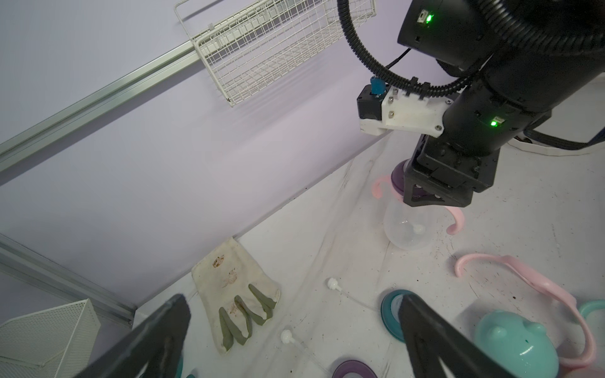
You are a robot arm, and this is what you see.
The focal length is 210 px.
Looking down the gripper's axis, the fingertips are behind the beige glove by 9.7 inches.
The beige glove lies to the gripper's left.
